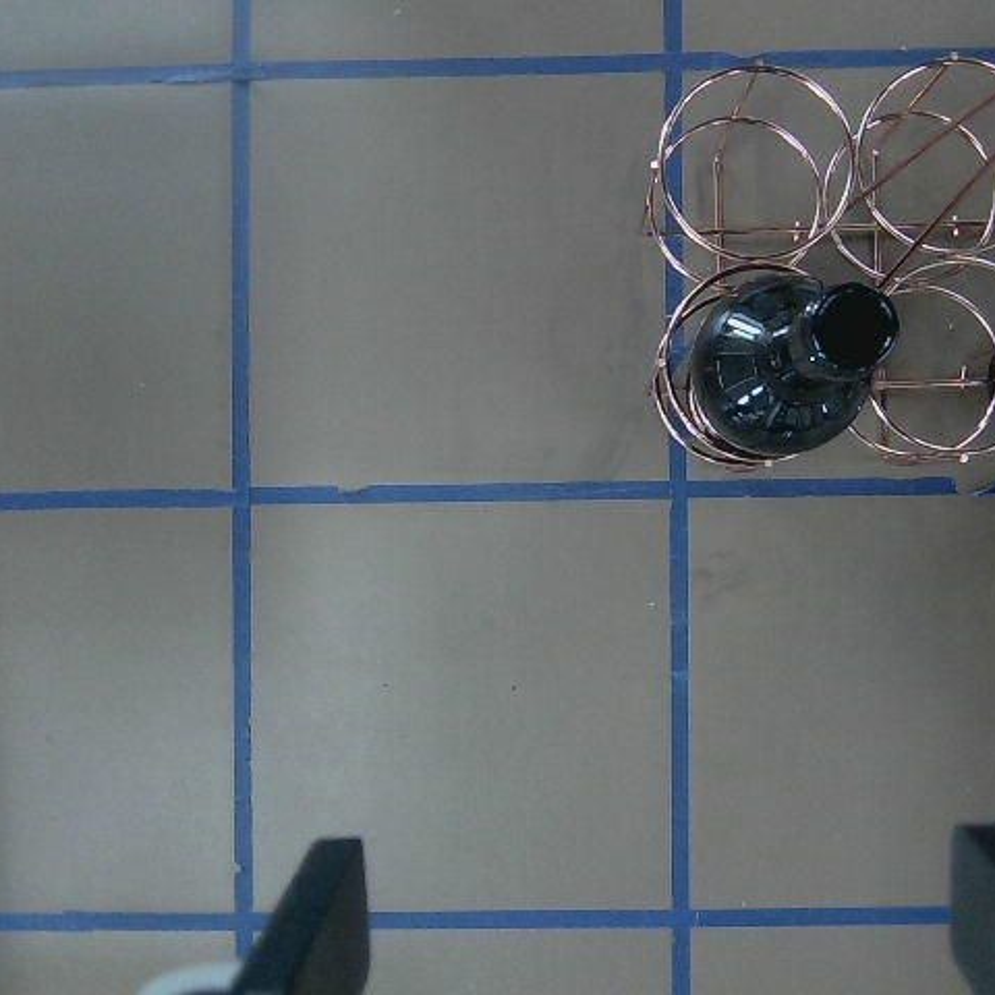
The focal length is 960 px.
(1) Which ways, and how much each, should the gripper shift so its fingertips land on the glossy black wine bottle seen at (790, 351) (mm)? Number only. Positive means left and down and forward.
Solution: (-54, -91, +154)
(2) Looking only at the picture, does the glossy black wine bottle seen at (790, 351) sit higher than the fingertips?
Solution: yes
